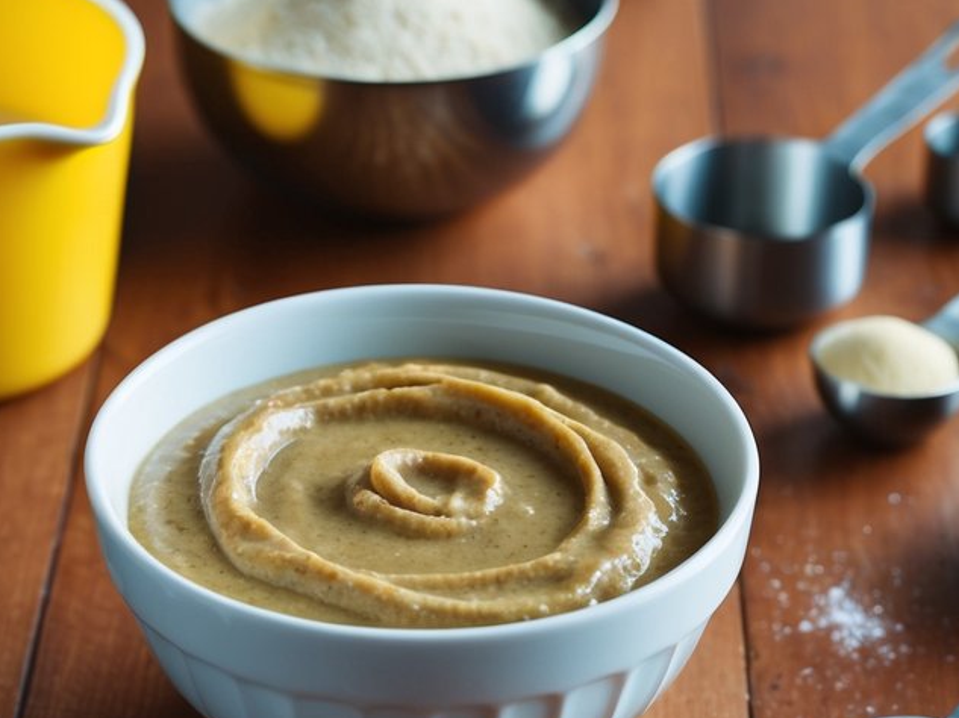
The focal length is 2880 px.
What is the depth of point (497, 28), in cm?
79.8
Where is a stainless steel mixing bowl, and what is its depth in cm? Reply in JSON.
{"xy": [434, 115], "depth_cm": 76.0}
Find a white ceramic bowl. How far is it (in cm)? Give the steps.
Pixel: (421, 677)
Opposite edges: (102, 544), (730, 577)
Size in pixels = √((730 - 102)² + (577 - 544)²) = 629 px
Real size ≈ 12.7 cm
Depth = focal length × real size / size in pixels = 2880 × 12.7 / 629 = 58.1 cm
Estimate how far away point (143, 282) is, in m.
0.785
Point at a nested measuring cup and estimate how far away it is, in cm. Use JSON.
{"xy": [818, 188], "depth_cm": 80.2}
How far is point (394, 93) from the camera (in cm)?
75.3
